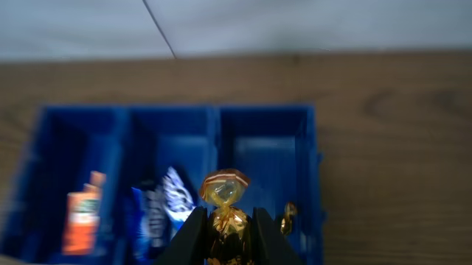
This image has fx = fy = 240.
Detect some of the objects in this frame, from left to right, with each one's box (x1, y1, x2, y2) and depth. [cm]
1. blue plastic bin: [0, 106, 322, 265]; 31.1 cm
2. orange packet: [63, 192, 101, 255]; 25.5 cm

